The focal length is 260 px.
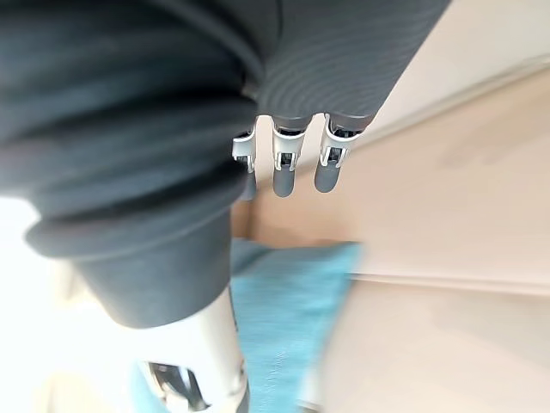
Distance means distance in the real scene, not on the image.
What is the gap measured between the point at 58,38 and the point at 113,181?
2.4 centimetres

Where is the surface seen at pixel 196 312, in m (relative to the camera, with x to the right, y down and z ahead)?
(-0.021, 0.028, 0.076)

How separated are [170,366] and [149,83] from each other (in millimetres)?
83

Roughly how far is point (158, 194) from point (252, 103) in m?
0.03

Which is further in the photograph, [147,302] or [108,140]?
[147,302]

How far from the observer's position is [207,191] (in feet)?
0.20

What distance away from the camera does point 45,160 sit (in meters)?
0.04

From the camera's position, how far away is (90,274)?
6.5cm

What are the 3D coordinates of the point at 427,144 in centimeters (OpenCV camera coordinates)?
(20.4, -9.2, 33.5)

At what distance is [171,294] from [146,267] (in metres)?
0.01

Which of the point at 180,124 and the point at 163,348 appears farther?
the point at 163,348

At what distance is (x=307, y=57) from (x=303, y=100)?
0.052 feet

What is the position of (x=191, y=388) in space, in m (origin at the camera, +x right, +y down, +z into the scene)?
(-0.028, 0.062, 0.093)

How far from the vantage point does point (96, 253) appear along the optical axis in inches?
2.24

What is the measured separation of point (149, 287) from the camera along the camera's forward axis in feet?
0.22

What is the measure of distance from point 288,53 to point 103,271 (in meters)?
0.07

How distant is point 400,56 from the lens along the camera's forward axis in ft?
0.21

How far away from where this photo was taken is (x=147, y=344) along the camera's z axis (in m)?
0.08

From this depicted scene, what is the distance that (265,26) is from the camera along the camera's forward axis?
1.95 inches

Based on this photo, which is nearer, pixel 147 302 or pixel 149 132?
pixel 149 132

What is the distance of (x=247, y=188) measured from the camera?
212 mm
